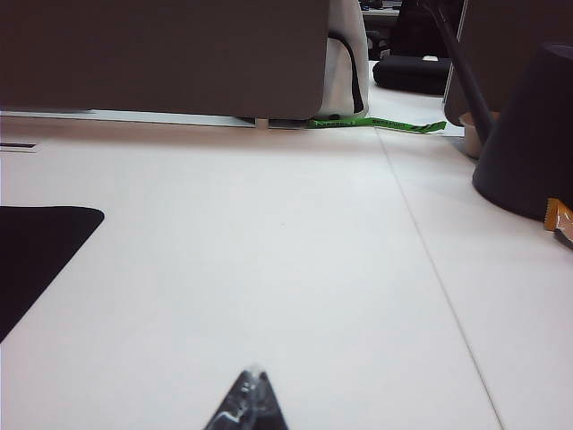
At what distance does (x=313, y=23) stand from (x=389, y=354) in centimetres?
50.4

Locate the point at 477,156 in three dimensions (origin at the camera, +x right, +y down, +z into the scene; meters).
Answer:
(0.285, -0.088, 0.627)

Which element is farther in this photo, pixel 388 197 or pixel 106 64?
pixel 106 64

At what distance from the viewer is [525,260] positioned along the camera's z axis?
1.317ft

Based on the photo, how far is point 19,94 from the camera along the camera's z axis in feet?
2.24

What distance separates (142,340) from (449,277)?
26.5 cm

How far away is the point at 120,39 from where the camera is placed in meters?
0.63

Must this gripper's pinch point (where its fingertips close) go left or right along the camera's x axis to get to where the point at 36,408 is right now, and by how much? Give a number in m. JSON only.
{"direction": "left", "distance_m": 0.145}

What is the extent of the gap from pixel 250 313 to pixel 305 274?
68mm

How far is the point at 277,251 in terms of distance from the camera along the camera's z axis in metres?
0.40

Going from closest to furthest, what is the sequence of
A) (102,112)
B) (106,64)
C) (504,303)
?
1. (504,303)
2. (106,64)
3. (102,112)

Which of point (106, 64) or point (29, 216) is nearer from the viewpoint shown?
point (29, 216)

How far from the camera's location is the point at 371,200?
0.50m

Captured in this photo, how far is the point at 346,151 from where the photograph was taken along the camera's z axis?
2.076 feet

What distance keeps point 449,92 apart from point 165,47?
0.46 meters

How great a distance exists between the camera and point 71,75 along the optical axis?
0.66 metres

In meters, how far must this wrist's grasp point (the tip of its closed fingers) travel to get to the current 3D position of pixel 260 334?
0.21

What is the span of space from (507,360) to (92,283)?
1.081 feet

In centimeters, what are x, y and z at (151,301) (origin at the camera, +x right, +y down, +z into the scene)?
(-11.3, 7.1, 32.9)

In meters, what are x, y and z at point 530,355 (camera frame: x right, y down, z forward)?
(0.174, 0.103, 0.297)

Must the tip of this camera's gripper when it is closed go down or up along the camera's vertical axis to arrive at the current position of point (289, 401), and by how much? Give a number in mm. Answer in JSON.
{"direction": "down", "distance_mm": 81}

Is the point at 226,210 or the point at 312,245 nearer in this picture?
the point at 312,245

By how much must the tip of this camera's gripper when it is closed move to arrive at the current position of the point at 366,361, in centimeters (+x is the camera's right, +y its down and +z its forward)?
(6.1, 6.6, 19.1)

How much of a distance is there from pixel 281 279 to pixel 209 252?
79 mm

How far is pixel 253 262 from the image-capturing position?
37.9cm

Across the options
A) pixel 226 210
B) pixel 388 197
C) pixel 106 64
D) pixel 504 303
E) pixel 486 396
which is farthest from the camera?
pixel 106 64

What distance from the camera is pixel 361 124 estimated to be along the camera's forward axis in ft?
2.46
